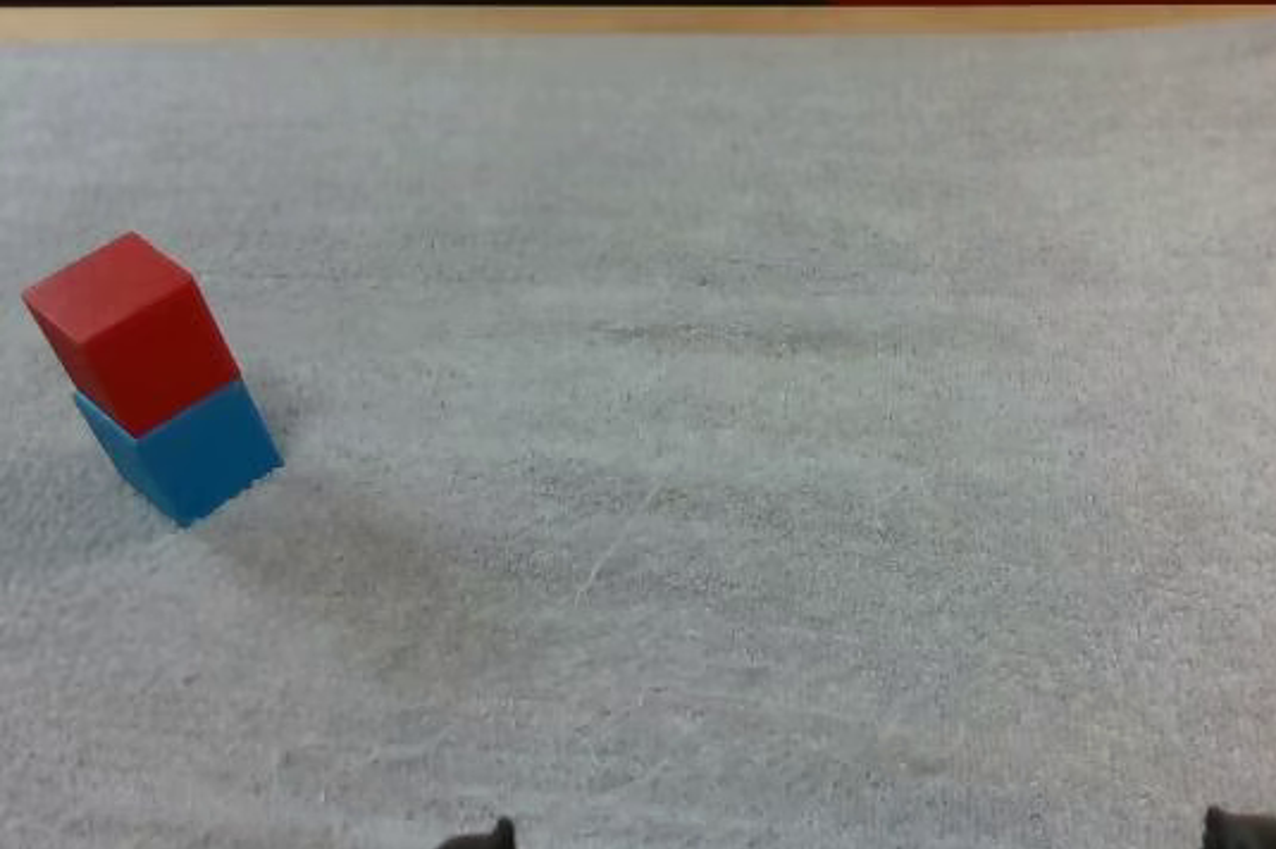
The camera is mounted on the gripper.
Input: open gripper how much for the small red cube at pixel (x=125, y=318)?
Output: 0.046 m wide.
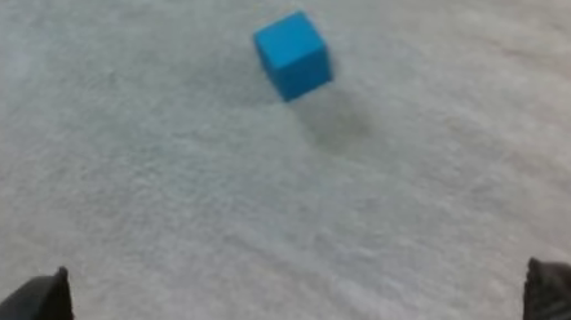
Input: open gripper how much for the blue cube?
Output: 0.046 m wide.
